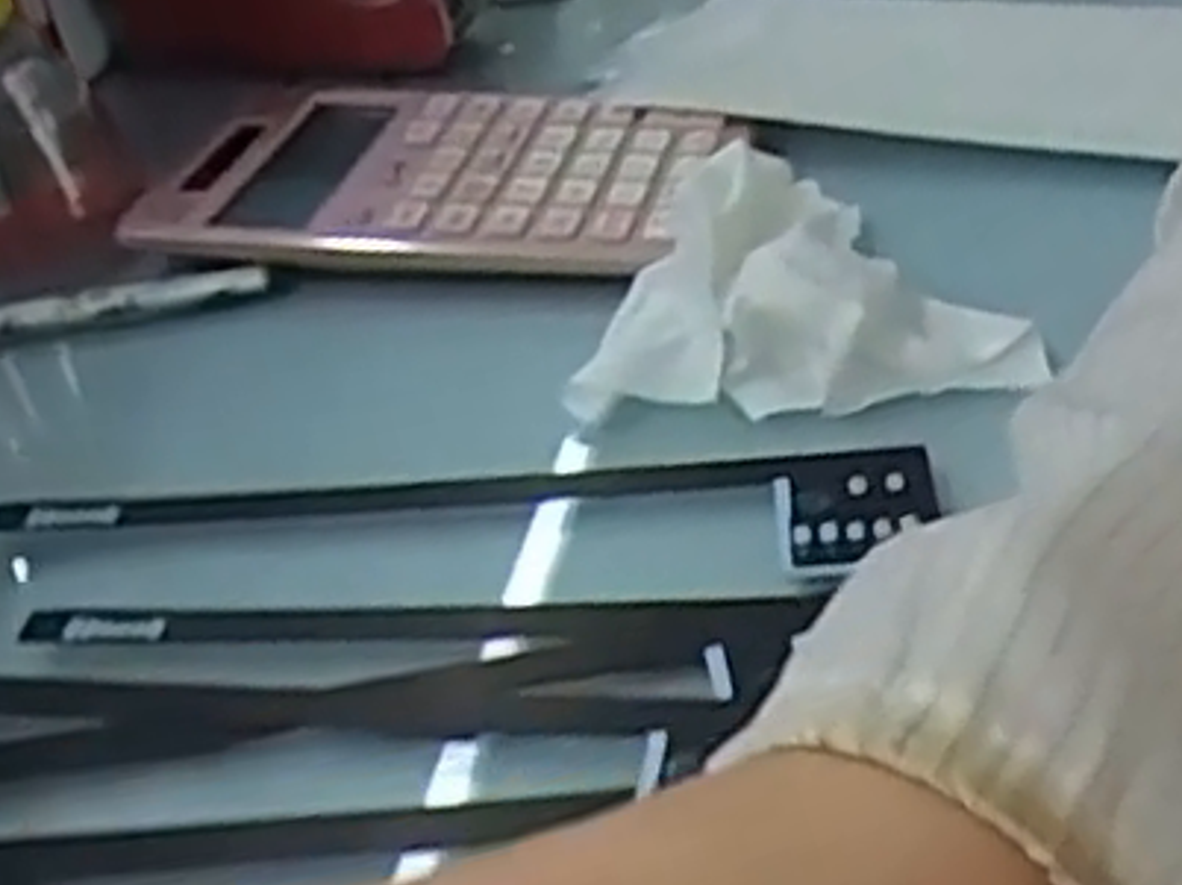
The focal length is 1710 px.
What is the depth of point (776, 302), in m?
0.421
